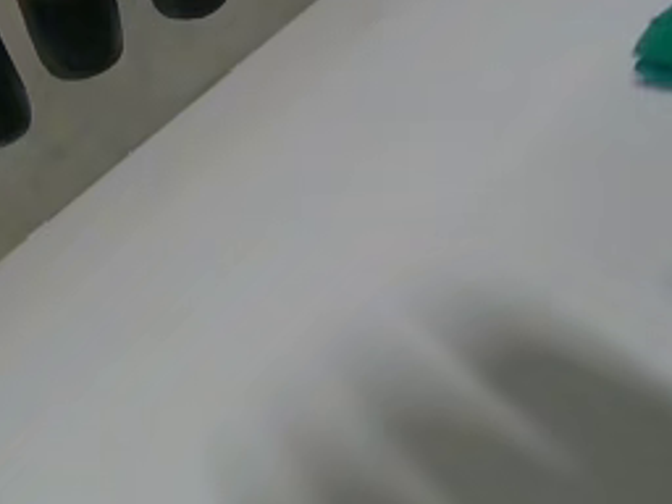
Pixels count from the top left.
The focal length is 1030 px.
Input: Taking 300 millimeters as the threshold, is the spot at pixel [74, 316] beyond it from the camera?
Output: yes
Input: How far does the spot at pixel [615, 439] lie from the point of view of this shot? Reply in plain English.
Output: 194 millimeters.
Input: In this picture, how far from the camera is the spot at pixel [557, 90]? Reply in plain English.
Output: The depth is 341 millimeters.
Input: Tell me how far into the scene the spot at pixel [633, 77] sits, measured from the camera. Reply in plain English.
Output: Estimated at 314 millimeters.
